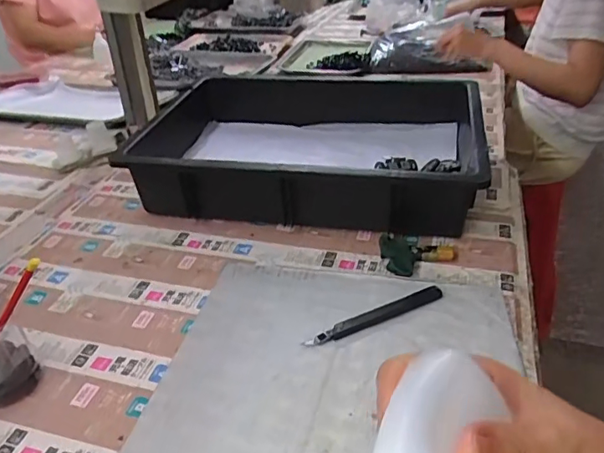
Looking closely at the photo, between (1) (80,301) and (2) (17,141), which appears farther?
(2) (17,141)

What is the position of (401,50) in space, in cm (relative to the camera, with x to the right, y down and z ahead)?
(23.9, -42.0, 121.1)

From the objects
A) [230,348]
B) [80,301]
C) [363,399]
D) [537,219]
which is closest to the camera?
[363,399]

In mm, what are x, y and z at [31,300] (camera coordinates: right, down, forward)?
(-293, 80, 550)

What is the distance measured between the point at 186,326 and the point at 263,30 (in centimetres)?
120.2

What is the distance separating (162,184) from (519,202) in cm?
45.3

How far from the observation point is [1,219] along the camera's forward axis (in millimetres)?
685

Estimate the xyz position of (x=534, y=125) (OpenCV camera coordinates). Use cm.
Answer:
(52.8, -22.9, 115.5)

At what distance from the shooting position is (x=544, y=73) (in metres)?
1.029

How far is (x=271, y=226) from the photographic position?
0.633 m

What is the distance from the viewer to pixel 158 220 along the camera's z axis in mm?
661

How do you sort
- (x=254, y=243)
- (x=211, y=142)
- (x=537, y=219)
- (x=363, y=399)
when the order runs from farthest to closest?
(x=537, y=219), (x=211, y=142), (x=254, y=243), (x=363, y=399)

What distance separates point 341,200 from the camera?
58.3 cm

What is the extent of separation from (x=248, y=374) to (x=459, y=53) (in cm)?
89.5

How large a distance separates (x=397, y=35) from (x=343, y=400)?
955 millimetres

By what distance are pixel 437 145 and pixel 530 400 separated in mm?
659

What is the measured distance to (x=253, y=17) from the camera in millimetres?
1633

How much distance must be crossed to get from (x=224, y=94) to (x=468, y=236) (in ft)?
1.519

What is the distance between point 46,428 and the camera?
0.417 metres

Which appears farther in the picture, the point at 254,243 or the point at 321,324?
the point at 254,243

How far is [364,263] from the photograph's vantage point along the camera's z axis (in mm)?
569

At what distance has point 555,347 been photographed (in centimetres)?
134.4

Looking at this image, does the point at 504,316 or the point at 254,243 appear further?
the point at 254,243
